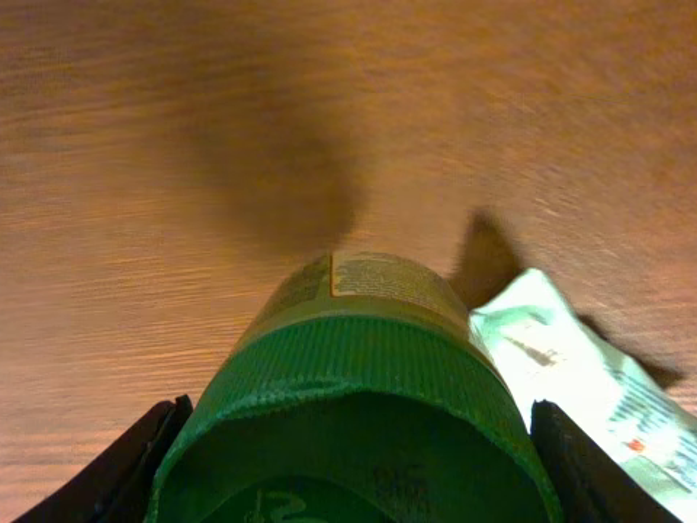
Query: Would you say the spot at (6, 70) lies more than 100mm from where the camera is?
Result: yep
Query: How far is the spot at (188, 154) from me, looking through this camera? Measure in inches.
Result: roughly 8.2in
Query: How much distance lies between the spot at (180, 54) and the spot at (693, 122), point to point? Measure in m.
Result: roughly 0.216m
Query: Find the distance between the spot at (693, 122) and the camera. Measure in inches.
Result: roughly 7.6in
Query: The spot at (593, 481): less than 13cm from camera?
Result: yep
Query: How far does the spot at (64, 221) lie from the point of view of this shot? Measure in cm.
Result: roughly 21.8cm
